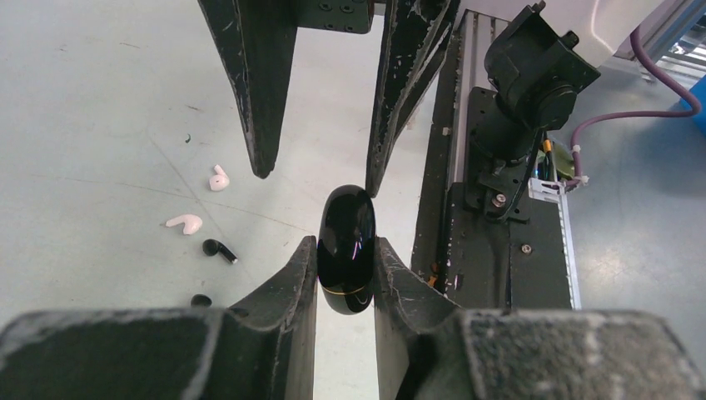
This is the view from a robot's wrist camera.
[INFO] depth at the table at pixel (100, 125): 0.368m
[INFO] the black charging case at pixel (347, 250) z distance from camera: 0.138m
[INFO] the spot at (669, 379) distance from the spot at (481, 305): 0.306m
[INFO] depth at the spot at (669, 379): 0.031m
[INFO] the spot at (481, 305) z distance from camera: 0.315m
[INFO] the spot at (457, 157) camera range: 0.412m
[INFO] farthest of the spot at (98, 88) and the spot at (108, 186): the spot at (98, 88)
